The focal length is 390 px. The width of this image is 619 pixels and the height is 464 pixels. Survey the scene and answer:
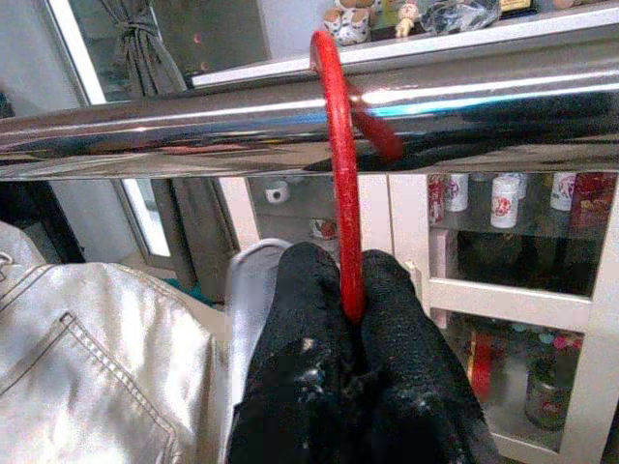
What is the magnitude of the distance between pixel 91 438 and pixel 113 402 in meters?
0.03

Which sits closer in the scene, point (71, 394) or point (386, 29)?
point (71, 394)

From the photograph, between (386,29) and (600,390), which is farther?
(386,29)

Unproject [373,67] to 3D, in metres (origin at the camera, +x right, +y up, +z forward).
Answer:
(0.013, 0.034, 0.080)

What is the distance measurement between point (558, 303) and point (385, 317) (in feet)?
2.11

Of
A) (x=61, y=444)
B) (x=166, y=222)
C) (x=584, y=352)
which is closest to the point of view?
(x=61, y=444)

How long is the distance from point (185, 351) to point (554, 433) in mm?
747

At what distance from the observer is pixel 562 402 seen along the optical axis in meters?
0.69

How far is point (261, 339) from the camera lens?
0.218ft

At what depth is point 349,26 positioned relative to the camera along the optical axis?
0.93 meters

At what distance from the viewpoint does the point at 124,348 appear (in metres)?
0.30

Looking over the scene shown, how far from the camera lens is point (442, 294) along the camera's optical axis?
674 mm

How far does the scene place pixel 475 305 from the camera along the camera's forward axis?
65.6 cm

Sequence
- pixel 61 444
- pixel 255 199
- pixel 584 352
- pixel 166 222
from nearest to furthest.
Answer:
pixel 61 444, pixel 584 352, pixel 255 199, pixel 166 222

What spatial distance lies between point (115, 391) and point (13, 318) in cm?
8.6

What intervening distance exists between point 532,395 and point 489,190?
41.3cm

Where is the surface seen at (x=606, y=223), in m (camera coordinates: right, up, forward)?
(0.397, 0.009, 0.514)

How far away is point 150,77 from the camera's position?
4.037ft

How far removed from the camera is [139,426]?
0.28 metres

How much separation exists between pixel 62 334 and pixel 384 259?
0.927ft

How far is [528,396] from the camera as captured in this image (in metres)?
0.75

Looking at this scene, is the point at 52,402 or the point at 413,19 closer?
the point at 52,402

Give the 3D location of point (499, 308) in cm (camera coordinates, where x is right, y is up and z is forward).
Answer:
(31.3, -12.9, 63.7)
